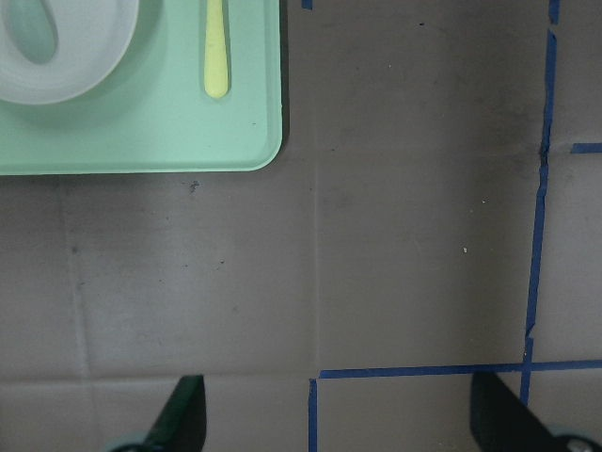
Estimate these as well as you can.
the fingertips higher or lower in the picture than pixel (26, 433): higher
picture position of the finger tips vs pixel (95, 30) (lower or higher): lower
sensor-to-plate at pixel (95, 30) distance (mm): 405
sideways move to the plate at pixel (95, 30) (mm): 207 left
